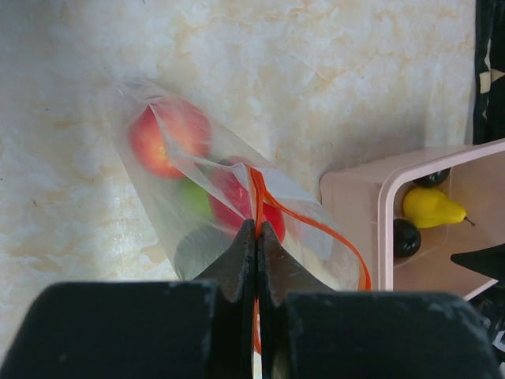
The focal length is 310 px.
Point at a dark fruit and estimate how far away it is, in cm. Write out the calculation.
Pixel: (407, 236)
Edges: (407, 221), (407, 257)
Apparent size = 257 - 221 = 36 px
Actual size ≈ 5.9 cm
Depth = focal length · actual size / apparent size = 310 · 5.9 / 36 = 50.8 cm
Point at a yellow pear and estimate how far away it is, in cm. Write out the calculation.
Pixel: (428, 208)
Edges: (436, 188), (438, 224)
Apparent size = √((438 - 436)² + (224 - 188)²) = 36 px
Actual size ≈ 6.0 cm
Depth = focal length · actual size / apparent size = 310 · 6.0 / 36 = 51.7 cm
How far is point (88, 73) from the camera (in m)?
0.30
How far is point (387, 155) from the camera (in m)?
0.51
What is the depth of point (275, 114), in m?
0.40
